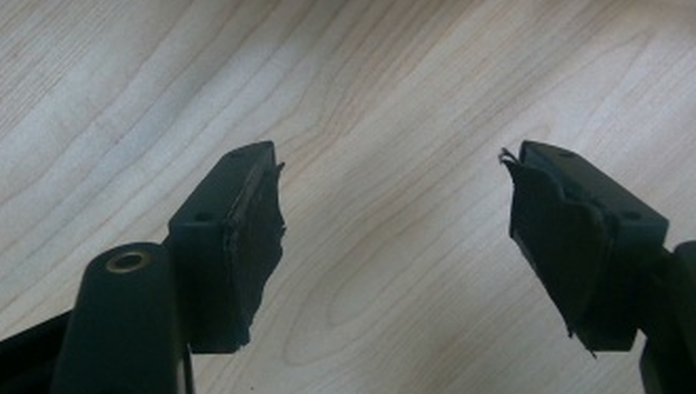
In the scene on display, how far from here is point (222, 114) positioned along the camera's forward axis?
0.540 feet

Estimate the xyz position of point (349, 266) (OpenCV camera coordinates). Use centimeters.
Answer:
(0.1, 2.5, 16.5)

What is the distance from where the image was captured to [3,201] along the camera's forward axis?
6.73 inches

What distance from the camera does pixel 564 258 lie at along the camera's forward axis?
0.285 ft

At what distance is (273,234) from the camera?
0.11m

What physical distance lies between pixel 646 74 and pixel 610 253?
0.376 ft

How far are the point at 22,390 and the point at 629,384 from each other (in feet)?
0.59

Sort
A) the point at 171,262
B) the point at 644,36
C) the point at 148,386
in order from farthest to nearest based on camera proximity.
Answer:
1. the point at 644,36
2. the point at 171,262
3. the point at 148,386

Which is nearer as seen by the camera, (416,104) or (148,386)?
(148,386)

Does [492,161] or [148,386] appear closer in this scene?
[148,386]

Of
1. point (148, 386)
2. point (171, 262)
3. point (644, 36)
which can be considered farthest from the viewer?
point (644, 36)

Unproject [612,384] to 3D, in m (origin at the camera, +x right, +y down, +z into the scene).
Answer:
(0.096, 0.068, 0.162)

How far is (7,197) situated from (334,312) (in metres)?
0.13

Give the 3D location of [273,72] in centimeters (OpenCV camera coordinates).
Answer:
(-2.6, -4.4, 16.3)

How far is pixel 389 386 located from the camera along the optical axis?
6.57 inches

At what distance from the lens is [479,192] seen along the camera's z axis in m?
0.16

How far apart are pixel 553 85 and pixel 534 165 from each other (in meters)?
0.07

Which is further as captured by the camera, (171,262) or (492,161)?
(492,161)

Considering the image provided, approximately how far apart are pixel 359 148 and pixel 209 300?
9.3 cm

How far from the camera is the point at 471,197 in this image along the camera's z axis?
6.35 inches

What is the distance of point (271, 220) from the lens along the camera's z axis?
106 millimetres

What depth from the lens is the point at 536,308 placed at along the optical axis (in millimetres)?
162

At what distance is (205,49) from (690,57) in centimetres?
17.2
